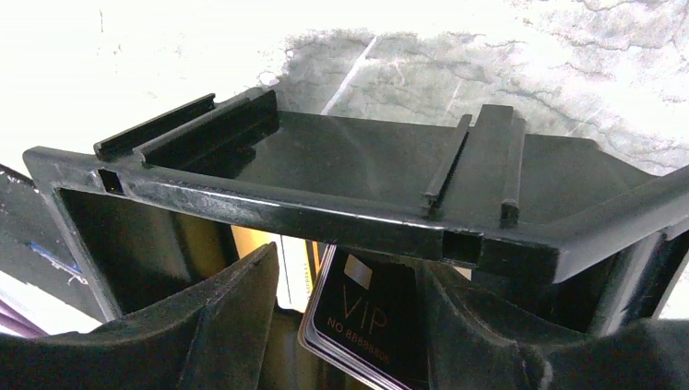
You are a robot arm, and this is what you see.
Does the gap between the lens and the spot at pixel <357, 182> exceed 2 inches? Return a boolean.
true
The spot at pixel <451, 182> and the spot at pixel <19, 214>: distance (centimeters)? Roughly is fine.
34 centimeters
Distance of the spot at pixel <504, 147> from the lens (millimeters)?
101 millimeters
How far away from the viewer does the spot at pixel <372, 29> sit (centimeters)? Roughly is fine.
14 centimeters
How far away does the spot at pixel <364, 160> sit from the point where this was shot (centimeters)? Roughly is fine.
11 centimeters
